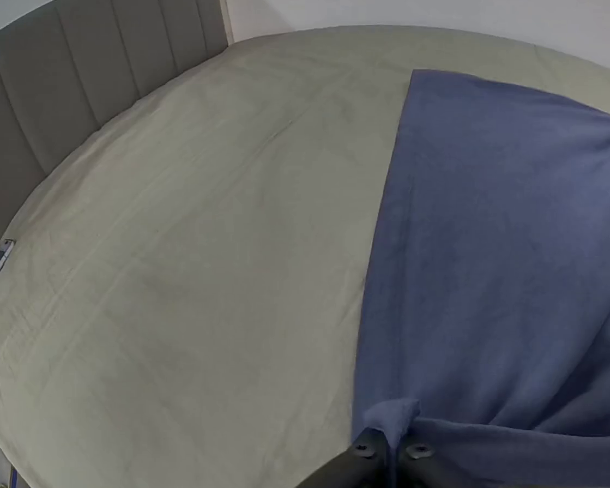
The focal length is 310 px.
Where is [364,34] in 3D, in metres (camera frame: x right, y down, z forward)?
(0.117, -0.571, 0.715)

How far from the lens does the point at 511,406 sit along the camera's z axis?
0.311ft

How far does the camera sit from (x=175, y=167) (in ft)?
1.012

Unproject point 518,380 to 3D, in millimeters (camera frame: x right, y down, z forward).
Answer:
(91, 58, 102)

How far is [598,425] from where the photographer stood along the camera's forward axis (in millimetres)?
74

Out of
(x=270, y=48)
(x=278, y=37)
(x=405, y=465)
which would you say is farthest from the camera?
(x=278, y=37)

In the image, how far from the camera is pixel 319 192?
22.4 cm

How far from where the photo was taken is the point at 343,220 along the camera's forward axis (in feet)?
0.648

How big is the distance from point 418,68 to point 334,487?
51.5 cm

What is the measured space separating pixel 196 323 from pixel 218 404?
50mm

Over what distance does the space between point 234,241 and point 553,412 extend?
0.206 meters

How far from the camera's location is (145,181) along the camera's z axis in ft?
1.009

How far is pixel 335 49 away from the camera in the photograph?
0.579m

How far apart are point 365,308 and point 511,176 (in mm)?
161

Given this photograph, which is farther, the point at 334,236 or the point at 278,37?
the point at 278,37

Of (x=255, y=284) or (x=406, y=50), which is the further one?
(x=406, y=50)

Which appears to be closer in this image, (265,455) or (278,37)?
(265,455)

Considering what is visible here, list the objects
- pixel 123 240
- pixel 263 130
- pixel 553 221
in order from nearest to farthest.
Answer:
pixel 553 221, pixel 123 240, pixel 263 130

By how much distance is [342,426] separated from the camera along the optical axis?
0.114 m

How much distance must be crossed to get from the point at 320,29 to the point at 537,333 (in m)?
1.077

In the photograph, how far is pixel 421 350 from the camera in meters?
0.126

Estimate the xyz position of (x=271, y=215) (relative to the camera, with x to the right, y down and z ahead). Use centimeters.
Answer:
(-2.4, -2.0, 21.6)

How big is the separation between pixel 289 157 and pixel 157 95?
1.765ft
